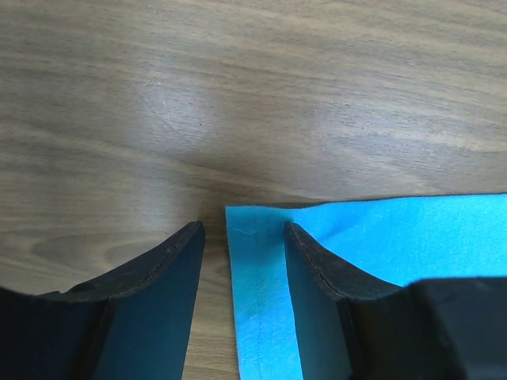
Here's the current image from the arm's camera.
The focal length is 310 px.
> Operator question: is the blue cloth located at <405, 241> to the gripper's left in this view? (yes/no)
no
